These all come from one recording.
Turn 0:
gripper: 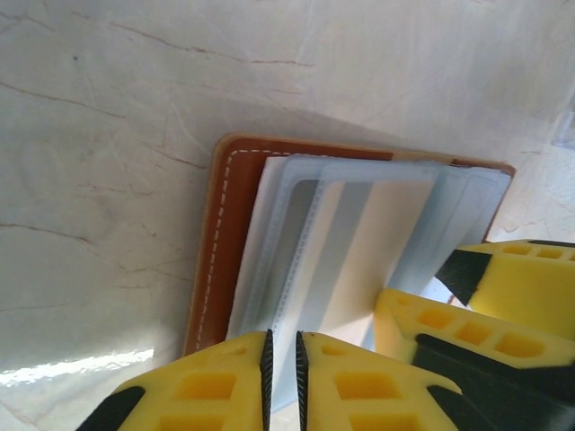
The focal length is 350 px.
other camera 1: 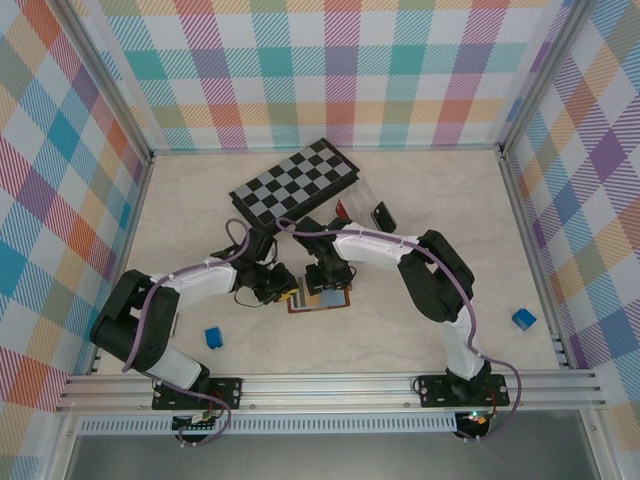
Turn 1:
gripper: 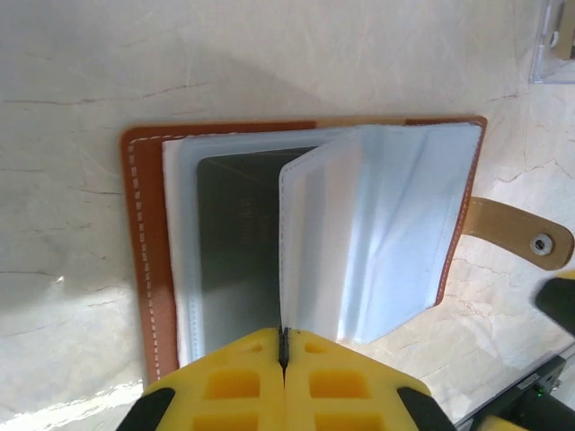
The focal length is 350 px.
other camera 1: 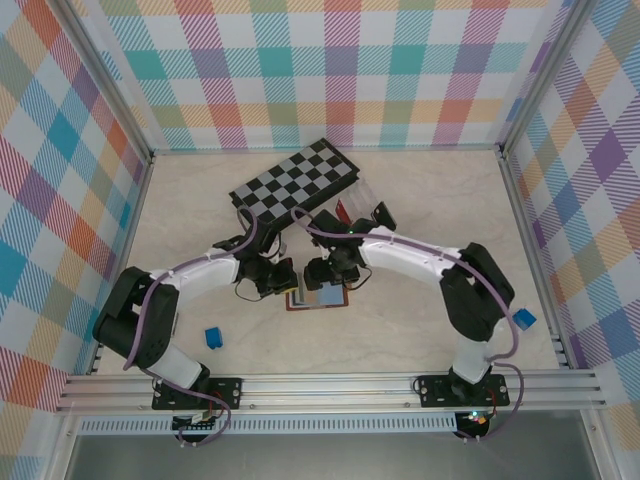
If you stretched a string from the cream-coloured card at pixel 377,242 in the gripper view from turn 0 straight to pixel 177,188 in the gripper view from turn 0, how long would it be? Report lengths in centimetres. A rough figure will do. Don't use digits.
Seven centimetres
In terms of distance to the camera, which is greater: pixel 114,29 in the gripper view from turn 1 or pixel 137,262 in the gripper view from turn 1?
Pixel 137,262 in the gripper view from turn 1
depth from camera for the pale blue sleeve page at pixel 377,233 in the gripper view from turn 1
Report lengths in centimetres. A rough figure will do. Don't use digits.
Fifteen centimetres
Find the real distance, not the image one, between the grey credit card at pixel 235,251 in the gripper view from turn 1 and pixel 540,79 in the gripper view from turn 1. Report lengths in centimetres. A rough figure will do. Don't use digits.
Eighteen centimetres
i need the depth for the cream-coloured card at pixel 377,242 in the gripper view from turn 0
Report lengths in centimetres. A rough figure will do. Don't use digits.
Twelve centimetres
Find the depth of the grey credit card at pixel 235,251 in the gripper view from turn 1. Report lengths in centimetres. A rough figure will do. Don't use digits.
Twelve centimetres
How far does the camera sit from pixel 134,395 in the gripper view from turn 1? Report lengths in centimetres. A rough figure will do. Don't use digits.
Twelve centimetres
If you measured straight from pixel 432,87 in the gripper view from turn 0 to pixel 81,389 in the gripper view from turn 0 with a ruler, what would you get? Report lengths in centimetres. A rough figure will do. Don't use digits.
Thirteen centimetres
